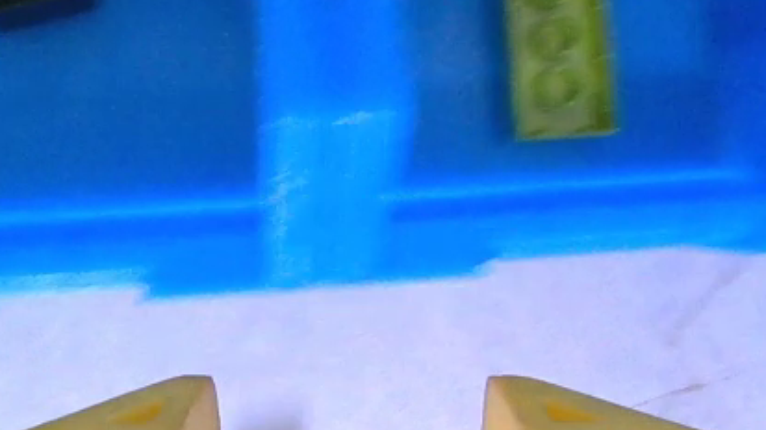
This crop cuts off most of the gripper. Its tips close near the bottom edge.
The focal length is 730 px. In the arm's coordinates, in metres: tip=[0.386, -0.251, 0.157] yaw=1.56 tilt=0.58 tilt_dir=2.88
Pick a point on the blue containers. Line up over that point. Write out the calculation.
Blue containers: pixel (319, 215)
Going straight down, the gripper lands at: (276, 301)
Gap right in the picture ≈ 0.002 m
Gap up in the picture ≈ 0.026 m
Picture right, in the arm's axes = (cos(yaw), sin(yaw)) = (cos(1.56), sin(1.56)) = (0.011, 1.000)
Picture up, in the arm's axes = (-sin(yaw), cos(yaw)) = (-1.000, 0.011)
Move = gap right * picture right + gap up * picture up = 0.002 * (0.011, 1.000) + 0.026 * (-1.000, 0.011) = (-0.026, 0.002) m
Goal = tip + move = (0.386, -0.251) + (-0.026, 0.002) = (0.360, -0.249) m
Length of the move = sqrt((-0.026)^2 + 0.002^2) = 0.026 m
Lined up to begin with (within 0.02 m)? 0.026 >= 0.02, so no
